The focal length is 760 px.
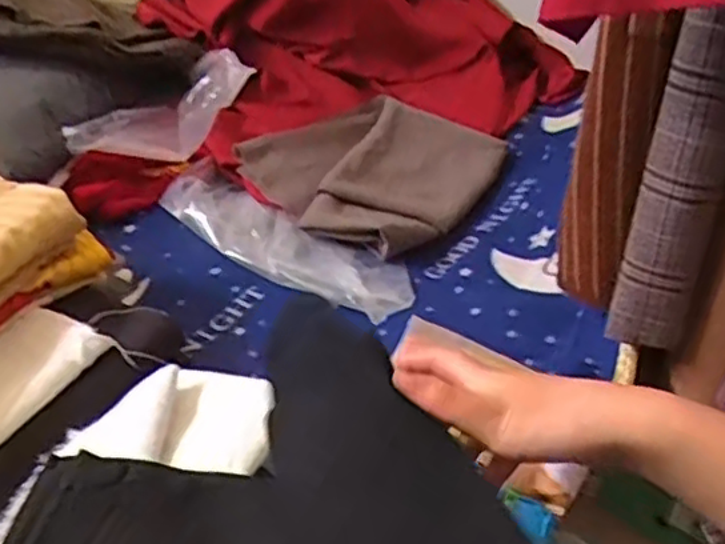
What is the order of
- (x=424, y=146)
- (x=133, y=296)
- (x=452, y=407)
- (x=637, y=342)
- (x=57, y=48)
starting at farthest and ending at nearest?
(x=424, y=146)
(x=57, y=48)
(x=133, y=296)
(x=637, y=342)
(x=452, y=407)

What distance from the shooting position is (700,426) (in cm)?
35.0

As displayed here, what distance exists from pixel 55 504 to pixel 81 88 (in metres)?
0.572

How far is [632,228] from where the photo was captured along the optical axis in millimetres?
601

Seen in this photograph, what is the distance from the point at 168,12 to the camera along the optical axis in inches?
42.37

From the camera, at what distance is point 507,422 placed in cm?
36.9

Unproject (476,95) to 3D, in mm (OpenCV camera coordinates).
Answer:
(159, -246, 1054)

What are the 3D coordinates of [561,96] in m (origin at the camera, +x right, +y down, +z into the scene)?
(0.305, -0.269, 1.158)

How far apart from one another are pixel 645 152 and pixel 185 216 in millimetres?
510

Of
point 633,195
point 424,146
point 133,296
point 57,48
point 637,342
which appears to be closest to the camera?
point 633,195

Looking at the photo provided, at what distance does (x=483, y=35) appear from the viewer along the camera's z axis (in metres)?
1.087

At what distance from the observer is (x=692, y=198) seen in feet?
1.856

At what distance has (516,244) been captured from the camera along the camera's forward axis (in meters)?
0.850

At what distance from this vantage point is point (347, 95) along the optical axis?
1008 mm

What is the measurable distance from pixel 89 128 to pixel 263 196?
0.213 metres

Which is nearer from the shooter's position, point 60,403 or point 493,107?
point 60,403

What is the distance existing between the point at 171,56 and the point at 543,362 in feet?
2.014

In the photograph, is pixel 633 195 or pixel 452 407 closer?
pixel 452 407

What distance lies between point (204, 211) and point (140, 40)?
0.295 meters

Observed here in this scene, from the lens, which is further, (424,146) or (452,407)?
(424,146)

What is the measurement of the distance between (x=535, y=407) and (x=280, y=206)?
0.537 m

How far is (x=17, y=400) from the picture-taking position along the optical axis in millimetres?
584

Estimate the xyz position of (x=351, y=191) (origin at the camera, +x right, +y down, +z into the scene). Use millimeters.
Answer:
(-13, -93, 872)
